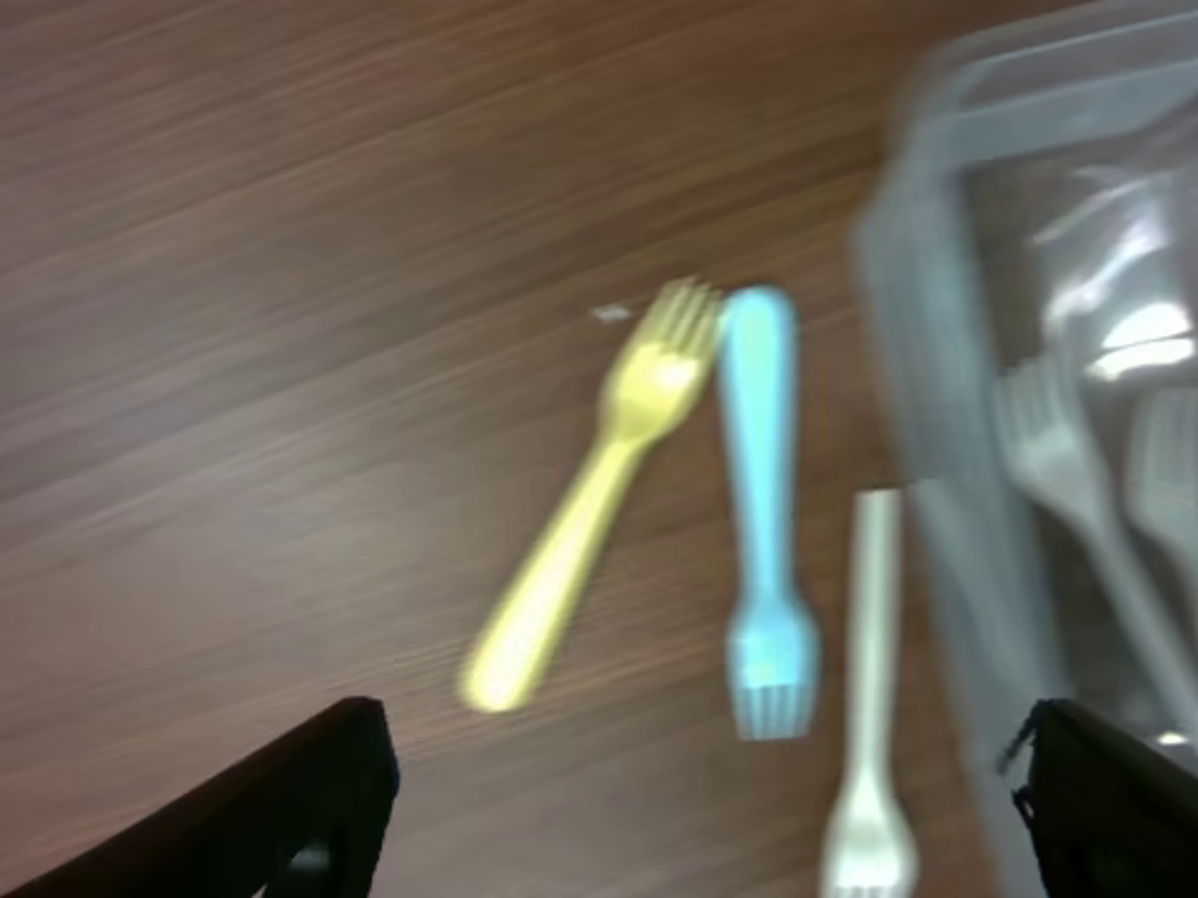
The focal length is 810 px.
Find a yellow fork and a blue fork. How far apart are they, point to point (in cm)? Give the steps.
Yellow fork: pixel (667, 357), depth: about 27.6 cm
Blue fork: pixel (772, 647), depth: about 28.4 cm
Gap across the image: about 10.7 cm
Depth gap = 28.4 - 27.6 = 0.8 cm
Straight-line distance = sqrt(gap across the image^2 + depth gap^2) = sqrt(10.7^2 + 0.8^2) = 10.7 cm
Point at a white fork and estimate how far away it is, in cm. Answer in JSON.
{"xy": [1049, 447], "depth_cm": 29.0}
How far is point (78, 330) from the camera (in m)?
0.269
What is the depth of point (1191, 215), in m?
0.288
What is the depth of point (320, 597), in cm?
27.7
